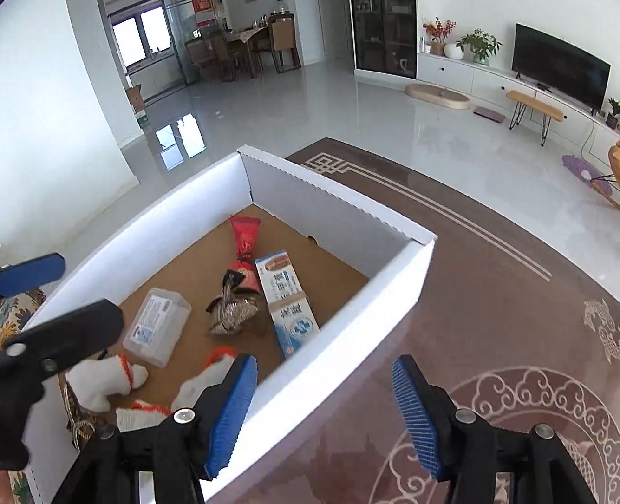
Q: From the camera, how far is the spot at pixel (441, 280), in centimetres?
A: 32.8cm
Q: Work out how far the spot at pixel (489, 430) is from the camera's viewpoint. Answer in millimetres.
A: 57mm
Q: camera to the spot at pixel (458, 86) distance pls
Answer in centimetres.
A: 207.9cm
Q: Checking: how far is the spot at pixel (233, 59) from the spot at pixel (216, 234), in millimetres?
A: 4321mm
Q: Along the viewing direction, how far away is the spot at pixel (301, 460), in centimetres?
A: 21.5cm
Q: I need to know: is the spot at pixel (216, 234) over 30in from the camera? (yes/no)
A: no
